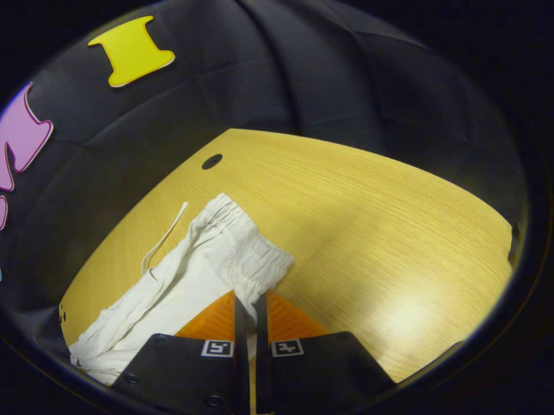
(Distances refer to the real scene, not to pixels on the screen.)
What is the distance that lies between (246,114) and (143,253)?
489 millimetres

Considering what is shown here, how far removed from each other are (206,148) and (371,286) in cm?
49.1

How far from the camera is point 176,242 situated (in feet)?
0.778

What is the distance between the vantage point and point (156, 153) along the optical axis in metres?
0.374

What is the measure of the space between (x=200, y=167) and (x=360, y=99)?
44.6 centimetres

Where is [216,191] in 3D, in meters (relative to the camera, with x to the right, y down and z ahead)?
(-0.100, -0.032, 0.295)

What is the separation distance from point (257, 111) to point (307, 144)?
28.6 centimetres

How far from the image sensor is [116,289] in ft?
0.682

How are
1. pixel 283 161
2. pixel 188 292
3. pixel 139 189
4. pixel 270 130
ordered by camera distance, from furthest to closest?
pixel 270 130 > pixel 139 189 > pixel 283 161 > pixel 188 292

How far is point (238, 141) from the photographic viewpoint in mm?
412

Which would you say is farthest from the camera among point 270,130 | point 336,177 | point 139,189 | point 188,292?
point 270,130

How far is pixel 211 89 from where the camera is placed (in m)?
0.380

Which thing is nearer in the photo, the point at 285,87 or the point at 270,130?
the point at 285,87

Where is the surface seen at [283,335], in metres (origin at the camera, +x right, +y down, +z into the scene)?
(0.006, 0.073, 0.073)

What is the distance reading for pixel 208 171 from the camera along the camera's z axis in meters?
0.357

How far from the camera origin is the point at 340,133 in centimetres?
46.3

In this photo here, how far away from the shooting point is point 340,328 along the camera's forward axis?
0.365 feet

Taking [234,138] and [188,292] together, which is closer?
[188,292]

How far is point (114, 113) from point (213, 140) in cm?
29.3

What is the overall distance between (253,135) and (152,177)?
0.287 meters

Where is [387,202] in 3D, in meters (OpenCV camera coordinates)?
(0.122, -0.007, 0.178)

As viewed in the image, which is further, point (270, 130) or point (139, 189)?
point (270, 130)

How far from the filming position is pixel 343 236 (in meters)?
0.170
